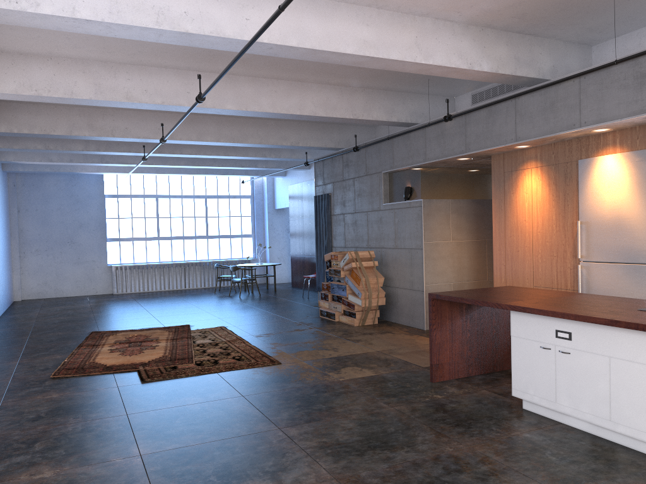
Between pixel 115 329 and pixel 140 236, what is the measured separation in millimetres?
7816

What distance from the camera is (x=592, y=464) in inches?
150

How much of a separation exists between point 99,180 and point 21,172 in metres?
2.02

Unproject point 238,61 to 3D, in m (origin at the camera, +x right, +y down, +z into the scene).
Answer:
(-1.45, -2.58, 7.47)

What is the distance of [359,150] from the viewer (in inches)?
430

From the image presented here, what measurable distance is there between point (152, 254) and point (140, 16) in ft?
44.5

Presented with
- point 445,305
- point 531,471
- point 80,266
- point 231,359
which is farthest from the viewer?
point 80,266

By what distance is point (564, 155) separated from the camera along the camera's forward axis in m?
7.06

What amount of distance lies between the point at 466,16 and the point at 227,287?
1346 centimetres

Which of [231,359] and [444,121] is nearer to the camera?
[231,359]

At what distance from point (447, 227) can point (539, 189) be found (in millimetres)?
2095

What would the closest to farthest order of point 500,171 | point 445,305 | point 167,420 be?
1. point 167,420
2. point 445,305
3. point 500,171

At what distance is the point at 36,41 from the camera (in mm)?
6506

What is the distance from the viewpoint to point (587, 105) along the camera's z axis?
20.1 ft

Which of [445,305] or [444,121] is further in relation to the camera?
[444,121]

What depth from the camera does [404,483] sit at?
11.9 ft

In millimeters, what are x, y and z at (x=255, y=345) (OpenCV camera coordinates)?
(-1363, 1354, 8320)

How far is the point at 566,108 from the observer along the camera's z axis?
639cm

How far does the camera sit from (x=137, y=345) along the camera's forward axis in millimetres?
8416

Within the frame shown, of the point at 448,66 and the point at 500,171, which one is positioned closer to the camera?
the point at 448,66

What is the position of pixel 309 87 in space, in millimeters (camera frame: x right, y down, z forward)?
(-580, -2574, 8637)

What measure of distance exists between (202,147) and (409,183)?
534 cm

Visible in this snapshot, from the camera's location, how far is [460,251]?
9438mm
